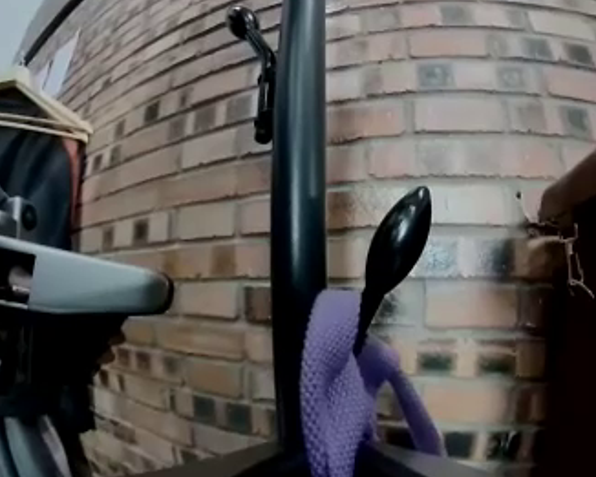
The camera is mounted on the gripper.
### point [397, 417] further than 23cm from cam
yes

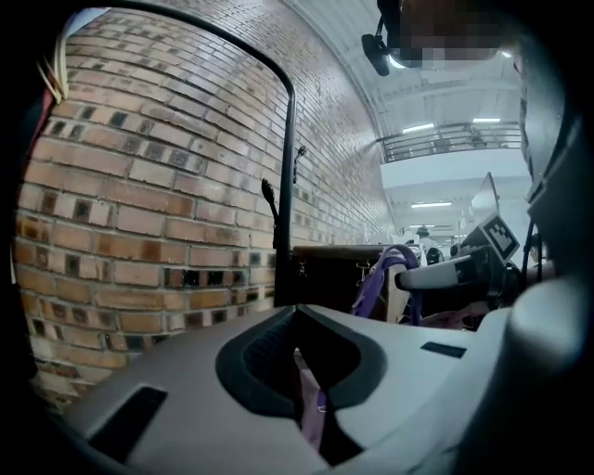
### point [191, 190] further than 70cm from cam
no

